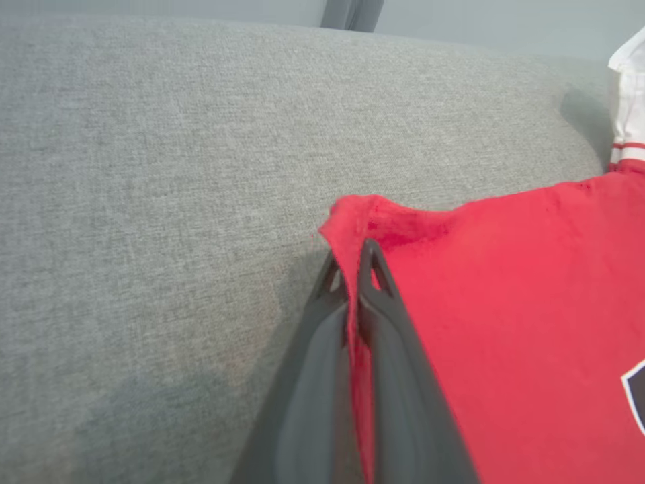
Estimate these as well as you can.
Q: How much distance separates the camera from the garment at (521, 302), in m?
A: 0.137
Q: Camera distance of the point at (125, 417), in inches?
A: 3.7
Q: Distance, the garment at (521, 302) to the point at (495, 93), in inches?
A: 5.9
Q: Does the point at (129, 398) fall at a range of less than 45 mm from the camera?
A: no
